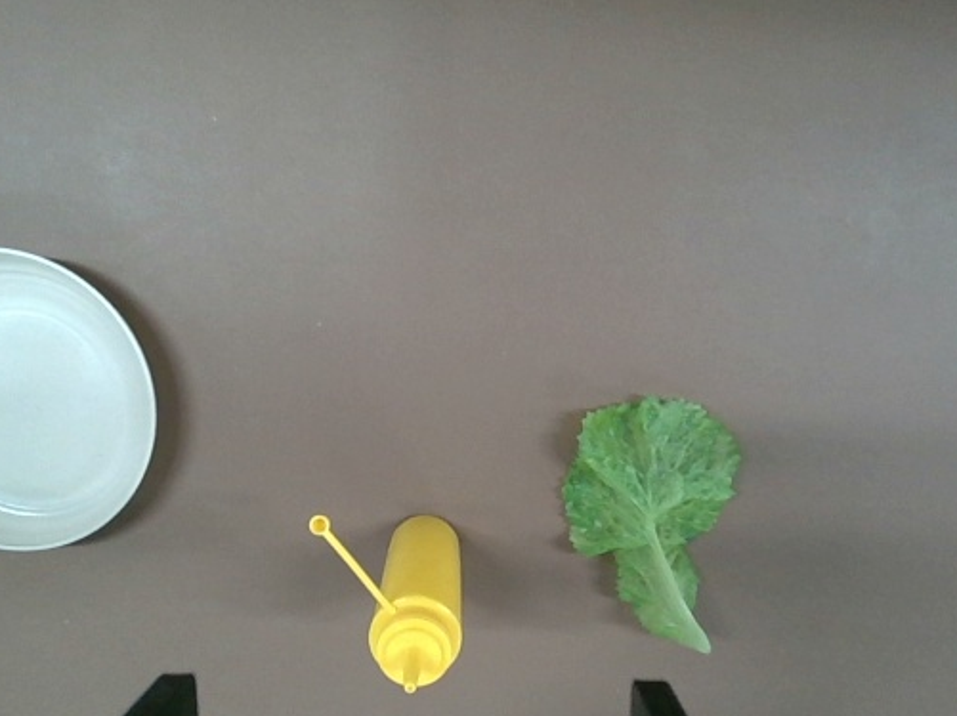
If things can only be pushed rightward in the camera's view, which of the yellow bottle at x=415, y=625 or the lettuce should be pushed to widen the gap between them? -> the lettuce
Scanning the photo from top to bottom, do you reach the lettuce before the yellow bottle at x=415, y=625? -> yes
Which side of the yellow bottle at x=415, y=625, right or left as the camera sees it, would you poke so that it slides closer to the lettuce? -> left
Looking from the bottom of the picture upward, is the yellow bottle at x=415, y=625 seen later than the lettuce? -> no
